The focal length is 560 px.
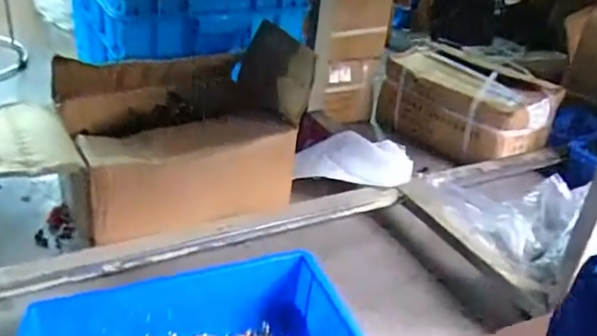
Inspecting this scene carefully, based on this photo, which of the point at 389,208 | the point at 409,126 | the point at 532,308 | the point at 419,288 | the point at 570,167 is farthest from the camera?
the point at 409,126

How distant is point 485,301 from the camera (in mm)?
818

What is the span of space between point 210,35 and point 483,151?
618mm

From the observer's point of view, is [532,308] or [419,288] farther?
[419,288]

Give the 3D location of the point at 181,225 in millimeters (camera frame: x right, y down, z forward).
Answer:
(-196, 96, 938)

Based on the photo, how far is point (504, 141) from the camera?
109.2cm

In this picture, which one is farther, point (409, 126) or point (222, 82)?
point (409, 126)

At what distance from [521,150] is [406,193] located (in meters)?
0.335

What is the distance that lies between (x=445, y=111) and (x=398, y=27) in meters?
0.865

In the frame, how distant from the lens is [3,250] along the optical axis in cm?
85.1

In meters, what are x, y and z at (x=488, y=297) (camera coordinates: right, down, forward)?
(0.279, 0.190, 0.818)

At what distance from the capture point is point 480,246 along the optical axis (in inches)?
33.00

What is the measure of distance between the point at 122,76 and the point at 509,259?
645 mm

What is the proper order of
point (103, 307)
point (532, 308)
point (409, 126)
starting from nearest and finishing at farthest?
point (103, 307), point (532, 308), point (409, 126)

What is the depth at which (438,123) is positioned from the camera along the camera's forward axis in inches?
47.90

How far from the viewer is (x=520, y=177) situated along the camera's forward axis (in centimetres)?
106.2

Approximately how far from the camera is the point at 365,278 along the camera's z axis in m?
0.855

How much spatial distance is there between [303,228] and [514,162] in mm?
477

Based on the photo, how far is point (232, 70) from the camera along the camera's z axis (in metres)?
0.923

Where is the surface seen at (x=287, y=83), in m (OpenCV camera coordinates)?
(-0.017, -0.130, 0.851)

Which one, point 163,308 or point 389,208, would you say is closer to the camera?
point 163,308

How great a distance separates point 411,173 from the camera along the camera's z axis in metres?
1.002

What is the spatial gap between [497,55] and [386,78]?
438 mm
